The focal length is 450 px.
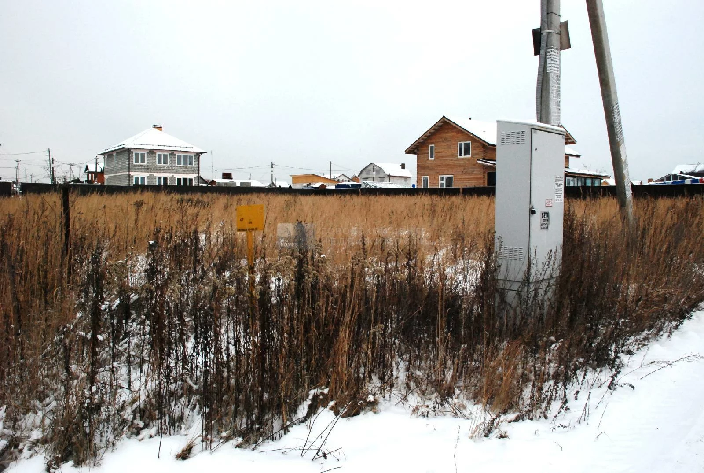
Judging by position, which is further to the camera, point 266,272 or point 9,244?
point 9,244

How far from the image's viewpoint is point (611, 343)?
4.03 metres

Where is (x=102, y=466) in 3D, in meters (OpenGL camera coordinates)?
(-1.48, -1.36, -2.65)

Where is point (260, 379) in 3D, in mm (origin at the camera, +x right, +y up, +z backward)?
(-624, -976, -3051)

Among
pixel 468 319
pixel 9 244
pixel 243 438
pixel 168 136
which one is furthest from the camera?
pixel 168 136

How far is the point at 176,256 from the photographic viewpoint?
533 centimetres

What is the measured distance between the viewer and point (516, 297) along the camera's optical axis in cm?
454

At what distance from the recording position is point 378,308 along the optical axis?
4.04 m

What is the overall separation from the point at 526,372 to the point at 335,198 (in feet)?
42.8

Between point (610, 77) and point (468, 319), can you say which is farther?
point (610, 77)

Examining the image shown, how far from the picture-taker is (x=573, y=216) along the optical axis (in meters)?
7.06

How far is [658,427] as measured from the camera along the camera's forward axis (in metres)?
2.96

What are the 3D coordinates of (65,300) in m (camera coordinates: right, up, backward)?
(-2.33, -0.52, -3.63)

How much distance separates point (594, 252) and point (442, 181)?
3423 cm

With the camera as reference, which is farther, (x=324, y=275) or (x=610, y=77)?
(x=610, y=77)

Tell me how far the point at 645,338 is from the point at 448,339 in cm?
218

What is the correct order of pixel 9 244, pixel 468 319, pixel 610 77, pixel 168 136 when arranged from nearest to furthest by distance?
pixel 468 319
pixel 9 244
pixel 610 77
pixel 168 136

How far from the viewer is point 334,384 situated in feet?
10.6

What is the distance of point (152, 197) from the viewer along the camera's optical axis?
13.8 meters

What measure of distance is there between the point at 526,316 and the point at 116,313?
375cm

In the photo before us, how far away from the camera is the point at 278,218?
9711 mm

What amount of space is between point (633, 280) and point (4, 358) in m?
6.18

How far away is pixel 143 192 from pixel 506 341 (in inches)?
631
